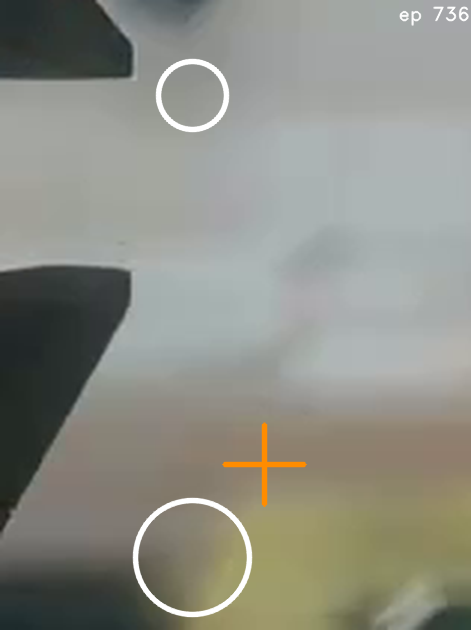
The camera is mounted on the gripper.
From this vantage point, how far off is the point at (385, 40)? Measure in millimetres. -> It's roughly 296 millimetres from the lens.
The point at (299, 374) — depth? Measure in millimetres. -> It's 325 millimetres away.
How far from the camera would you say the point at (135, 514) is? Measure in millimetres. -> The point at (135, 514) sits about 338 millimetres away.
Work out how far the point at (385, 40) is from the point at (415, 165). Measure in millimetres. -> Around 41 millimetres, point to point.
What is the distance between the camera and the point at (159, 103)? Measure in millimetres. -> Close to 303 millimetres.
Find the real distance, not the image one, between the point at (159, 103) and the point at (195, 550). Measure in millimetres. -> It comes to 146 millimetres.
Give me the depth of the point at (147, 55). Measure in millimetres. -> I'd say 299 millimetres.
